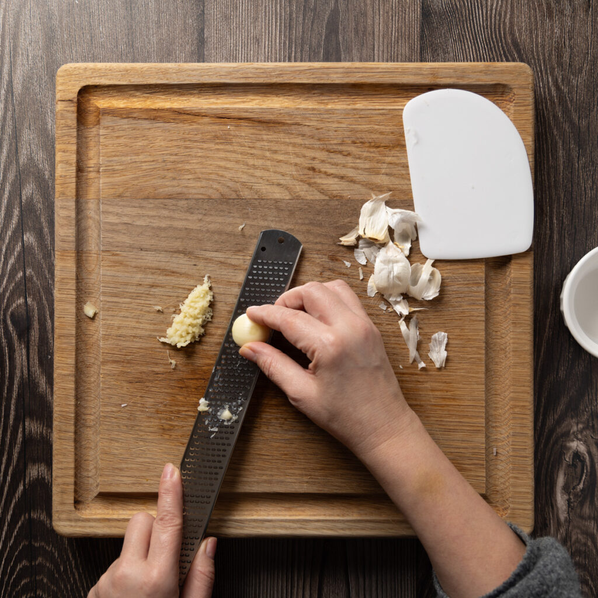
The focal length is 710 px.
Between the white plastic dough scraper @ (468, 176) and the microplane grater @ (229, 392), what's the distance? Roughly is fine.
9 inches
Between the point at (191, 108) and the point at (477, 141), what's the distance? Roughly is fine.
8 inches
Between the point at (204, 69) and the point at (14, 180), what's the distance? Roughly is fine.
7 inches
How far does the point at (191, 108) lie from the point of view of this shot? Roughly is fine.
20 inches
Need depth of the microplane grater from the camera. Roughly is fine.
20 inches
